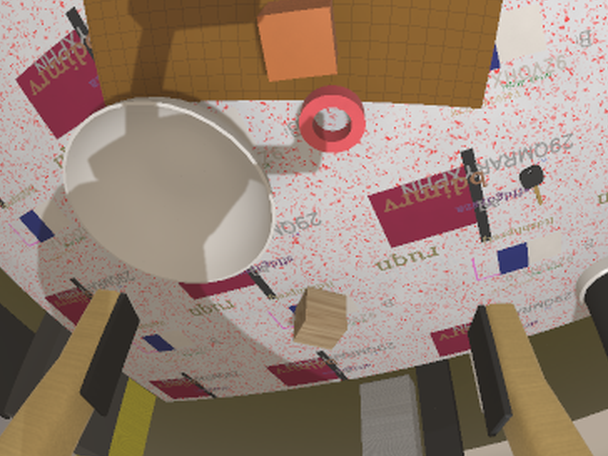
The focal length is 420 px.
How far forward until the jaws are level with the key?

About 26.7 centimeters.

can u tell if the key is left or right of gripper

Right.

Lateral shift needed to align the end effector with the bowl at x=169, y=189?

Left by 16.7 centimeters.

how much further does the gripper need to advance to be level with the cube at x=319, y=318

About 22.9 centimeters.

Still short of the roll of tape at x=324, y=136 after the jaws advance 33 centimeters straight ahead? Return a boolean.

False

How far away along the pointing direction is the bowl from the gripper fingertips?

About 25.9 centimeters.

